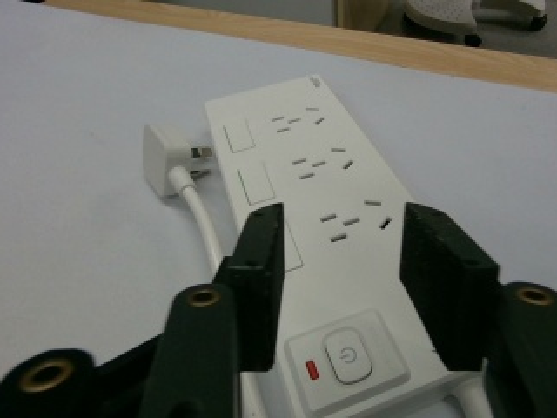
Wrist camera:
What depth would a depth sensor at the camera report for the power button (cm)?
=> roughly 13.2 cm
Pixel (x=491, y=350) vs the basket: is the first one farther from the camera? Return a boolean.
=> not found
